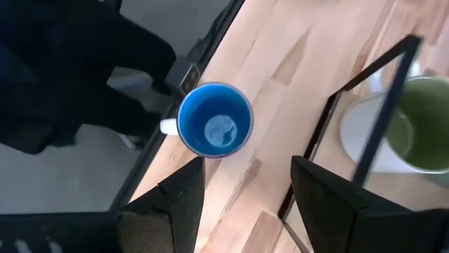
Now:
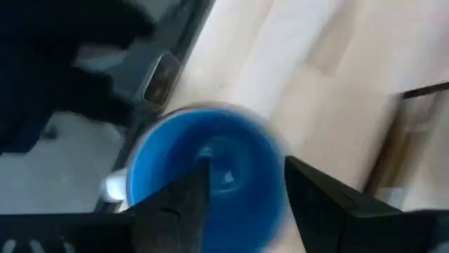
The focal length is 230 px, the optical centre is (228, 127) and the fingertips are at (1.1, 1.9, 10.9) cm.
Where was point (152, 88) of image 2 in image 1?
[185, 83]
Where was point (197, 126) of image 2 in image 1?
[212, 100]
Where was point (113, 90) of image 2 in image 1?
[165, 80]
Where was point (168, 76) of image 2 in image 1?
[193, 78]
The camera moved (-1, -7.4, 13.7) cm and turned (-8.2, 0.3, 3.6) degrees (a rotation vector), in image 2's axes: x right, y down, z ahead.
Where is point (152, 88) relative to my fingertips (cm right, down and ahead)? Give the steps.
In image 1: (185, 83)
Lens distortion: small
Corrected for the turn = (185, 83) rotated by (8.2, -0.3, -3.6) degrees = (178, 51)
Parallax in y = 51 - 88 = -37 px
Pixels from centre = 51 - 127 = -76 px
Depth = (focal length · move down - pixels from centre · move ahead) / parallax = (230 · (-7.4) - (-76) · 13.7) / (-37) = (-1702 - (-1041.2)) / (-37) = -660.8 / (-37) = 17.9 cm
Right of the camera = (x - centre x) · depth / focal length = (152 - 228) · 17.9 / 230 = -5.9 cm
Down from the camera = (y - centre y) · depth / focal length = (88 - 127) · 17.9 / 230 = -3.0 cm
From the fingertips = (right, down, depth) - fingertips = (-5.9, -3.0, 17.9) - (1.1, 1.9, 10.9) = (-7.0, -4.9, 7.0) cm
Between the fingers? no
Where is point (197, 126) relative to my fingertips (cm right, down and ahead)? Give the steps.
In image 1: (212, 100)
Lens distortion: small
Corrected for the turn = (212, 100) rotated by (8.2, -0.3, -3.6) degrees = (208, 67)
Parallax in y = 67 - 126 = -59 px
Pixels from centre = 67 - 127 = -60 px
Depth = (focal length · move down - pixels from centre · move ahead) / parallax = (230 · (-7.4) - (-60) · 13.7) / (-59) = (-1702 - (-822)) / (-59) = -880 / (-59) = 14.9 cm
Right of the camera = (x - centre x) · depth / focal length = (197 - 228) · 14.9 / 230 = -2.0 cm
Down from the camera = (y - centre y) · depth / focal length = (126 - 127) · 14.9 / 230 = -0.1 cm
From the fingertips = (right, down, depth) - fingertips = (-2.0, -0.1, 14.9) - (1.1, 1.9, 10.9) = (-3.1, -2.0, 4.0) cm
Between the fingers? no
